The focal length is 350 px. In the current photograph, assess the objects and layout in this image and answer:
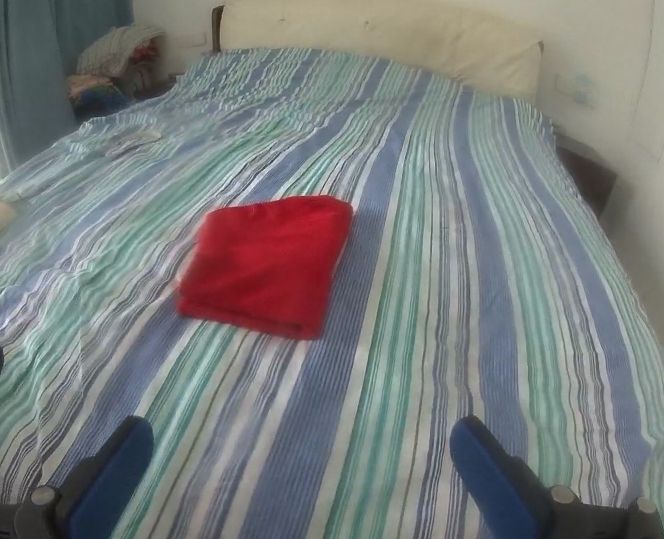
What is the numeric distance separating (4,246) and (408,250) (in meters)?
0.794

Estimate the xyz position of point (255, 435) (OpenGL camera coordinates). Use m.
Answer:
(-0.069, -0.151, -0.291)

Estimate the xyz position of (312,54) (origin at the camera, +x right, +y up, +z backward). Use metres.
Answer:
(-0.064, 1.021, -1.432)

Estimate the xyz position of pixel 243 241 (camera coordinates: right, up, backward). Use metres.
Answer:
(-0.125, 0.042, -0.492)

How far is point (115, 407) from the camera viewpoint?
29.3cm

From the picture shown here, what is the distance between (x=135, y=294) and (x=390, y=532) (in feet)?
1.358

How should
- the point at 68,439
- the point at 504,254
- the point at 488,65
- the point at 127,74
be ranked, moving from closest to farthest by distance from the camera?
the point at 68,439, the point at 504,254, the point at 488,65, the point at 127,74

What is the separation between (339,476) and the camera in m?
0.267

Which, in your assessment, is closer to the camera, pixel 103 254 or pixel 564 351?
pixel 564 351

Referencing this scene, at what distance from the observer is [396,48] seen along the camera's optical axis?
138.6cm

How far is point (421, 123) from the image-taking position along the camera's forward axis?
3.661ft

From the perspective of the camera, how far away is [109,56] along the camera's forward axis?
150.9cm

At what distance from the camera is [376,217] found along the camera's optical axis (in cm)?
57.6

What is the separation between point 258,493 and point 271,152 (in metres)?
0.732

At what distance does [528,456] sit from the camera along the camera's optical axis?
0.917 ft

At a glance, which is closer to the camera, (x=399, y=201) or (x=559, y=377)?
(x=559, y=377)

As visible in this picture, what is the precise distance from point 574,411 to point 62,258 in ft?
2.601

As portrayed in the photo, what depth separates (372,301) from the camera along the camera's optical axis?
0.432 meters

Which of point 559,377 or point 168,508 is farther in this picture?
point 559,377

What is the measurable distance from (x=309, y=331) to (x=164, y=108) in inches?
50.00

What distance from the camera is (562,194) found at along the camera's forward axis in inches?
30.58

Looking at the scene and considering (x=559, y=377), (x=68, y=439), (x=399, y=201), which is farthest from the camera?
(x=399, y=201)

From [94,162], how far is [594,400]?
3.937 ft
